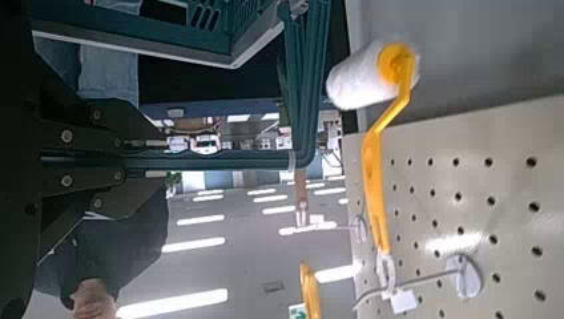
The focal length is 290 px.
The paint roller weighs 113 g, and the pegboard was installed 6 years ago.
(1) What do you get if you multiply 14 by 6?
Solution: 84
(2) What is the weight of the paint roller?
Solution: 113 g
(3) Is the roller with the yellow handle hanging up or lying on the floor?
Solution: It is hanging from a hook on the pegboard.
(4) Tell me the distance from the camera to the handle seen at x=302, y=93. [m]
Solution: Approximately 0.15 metres.
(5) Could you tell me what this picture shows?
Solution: It's an upside-down view of a room with a white paint roller on a yellow handle hanging from a pegboard, a dark green plastic crate at the top, black gripper parts on the left and a person partly in view.
